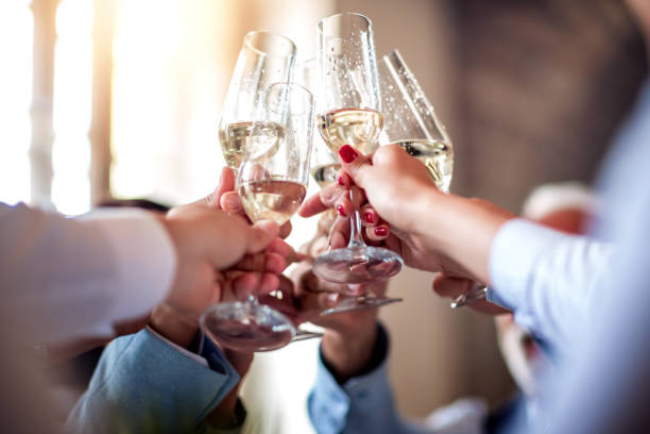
How far into the scene is the shirt cuff at <135, 259>, counting from the camera? Say it as you would aloud.
Answer:
Sixty-nine centimetres.
